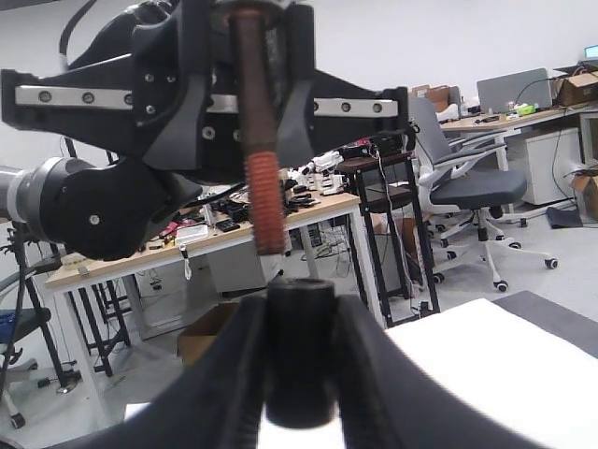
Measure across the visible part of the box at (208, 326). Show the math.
Real size ≈ 37.6 cm
Edge pixels: (179, 356), (232, 303)
Size in pixels = √((232 − 179)² + (356 − 303)²) = 75 px
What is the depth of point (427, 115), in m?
2.630
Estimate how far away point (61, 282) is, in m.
1.630
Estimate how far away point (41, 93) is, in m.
0.182
